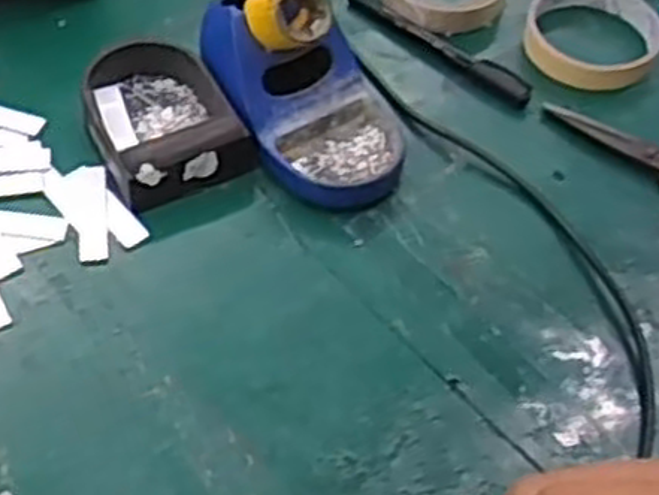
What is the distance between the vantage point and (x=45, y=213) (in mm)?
569

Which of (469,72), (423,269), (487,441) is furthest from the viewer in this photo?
(469,72)

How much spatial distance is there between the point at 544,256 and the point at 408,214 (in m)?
0.076

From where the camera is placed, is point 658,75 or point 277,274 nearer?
point 277,274

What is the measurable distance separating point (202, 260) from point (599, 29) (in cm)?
30.2

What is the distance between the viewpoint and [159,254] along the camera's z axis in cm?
56.0

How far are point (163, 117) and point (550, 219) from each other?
8.91 inches

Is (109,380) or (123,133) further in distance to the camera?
(123,133)

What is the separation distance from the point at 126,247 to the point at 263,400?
117mm

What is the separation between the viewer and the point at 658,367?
1.770 feet

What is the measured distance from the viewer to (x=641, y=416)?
0.522 meters

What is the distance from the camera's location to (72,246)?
559 mm

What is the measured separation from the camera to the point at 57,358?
1.713 ft

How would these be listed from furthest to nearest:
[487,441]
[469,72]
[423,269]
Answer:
[469,72] → [423,269] → [487,441]

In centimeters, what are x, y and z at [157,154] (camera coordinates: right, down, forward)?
(-9.2, -5.0, 56.1)

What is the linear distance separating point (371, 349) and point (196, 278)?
0.327 feet

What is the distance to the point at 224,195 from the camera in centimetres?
58.4

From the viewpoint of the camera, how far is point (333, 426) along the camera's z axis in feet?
1.666

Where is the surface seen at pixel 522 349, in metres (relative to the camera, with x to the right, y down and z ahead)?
(0.096, 0.051, 0.538)

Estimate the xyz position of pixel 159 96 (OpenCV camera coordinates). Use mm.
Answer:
(-101, -89, 618)

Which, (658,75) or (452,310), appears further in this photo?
(658,75)

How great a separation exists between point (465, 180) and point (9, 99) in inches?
10.67

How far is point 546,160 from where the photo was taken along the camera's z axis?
24.12 inches
